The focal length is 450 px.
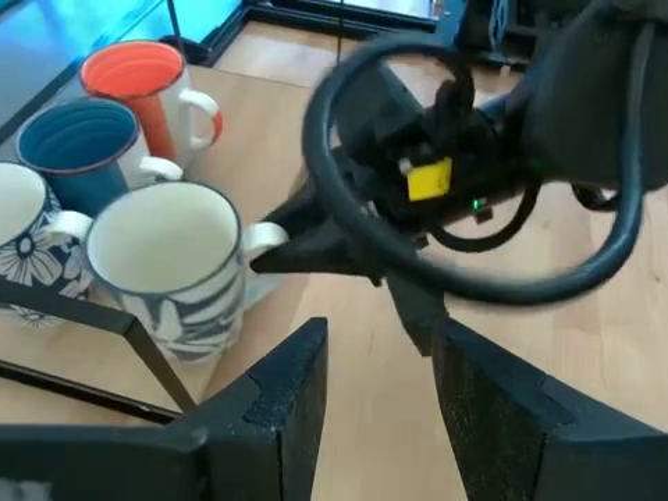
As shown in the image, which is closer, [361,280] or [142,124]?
[142,124]

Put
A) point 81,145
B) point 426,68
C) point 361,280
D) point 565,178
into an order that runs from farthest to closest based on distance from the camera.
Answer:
point 426,68
point 361,280
point 81,145
point 565,178

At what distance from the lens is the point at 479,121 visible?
21.8 cm

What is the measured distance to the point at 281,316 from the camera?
417 millimetres

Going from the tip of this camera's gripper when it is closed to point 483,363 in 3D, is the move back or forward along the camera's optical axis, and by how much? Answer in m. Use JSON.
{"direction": "back", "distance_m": 0.031}

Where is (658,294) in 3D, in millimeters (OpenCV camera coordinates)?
(332, 45, 453)

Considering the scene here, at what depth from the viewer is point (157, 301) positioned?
237 millimetres

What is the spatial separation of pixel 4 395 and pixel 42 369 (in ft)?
0.216

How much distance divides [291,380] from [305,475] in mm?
19

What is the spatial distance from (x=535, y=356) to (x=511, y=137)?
261 mm

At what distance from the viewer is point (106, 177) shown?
1.070ft

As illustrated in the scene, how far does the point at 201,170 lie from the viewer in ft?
1.517

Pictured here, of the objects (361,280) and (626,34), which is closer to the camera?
(626,34)

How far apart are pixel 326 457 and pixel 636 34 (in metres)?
0.321

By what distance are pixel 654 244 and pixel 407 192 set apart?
408 millimetres

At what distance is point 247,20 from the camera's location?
73.1 centimetres

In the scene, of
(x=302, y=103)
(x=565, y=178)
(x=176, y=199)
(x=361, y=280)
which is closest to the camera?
(x=565, y=178)

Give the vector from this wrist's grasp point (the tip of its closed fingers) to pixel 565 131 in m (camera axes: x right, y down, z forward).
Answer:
(0.078, -0.066, 0.061)

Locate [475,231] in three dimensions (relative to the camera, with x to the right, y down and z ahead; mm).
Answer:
(150, -20, 477)

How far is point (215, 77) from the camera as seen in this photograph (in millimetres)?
555

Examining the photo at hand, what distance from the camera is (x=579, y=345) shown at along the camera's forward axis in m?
0.413

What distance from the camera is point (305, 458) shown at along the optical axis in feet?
0.247

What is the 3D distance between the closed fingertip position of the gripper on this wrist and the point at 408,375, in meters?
0.297

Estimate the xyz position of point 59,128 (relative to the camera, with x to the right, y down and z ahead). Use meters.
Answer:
(-0.219, -0.097, 0.358)

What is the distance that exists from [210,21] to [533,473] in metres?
0.773

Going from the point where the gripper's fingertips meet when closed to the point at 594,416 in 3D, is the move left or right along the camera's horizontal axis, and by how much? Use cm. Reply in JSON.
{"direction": "right", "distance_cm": 2.5}
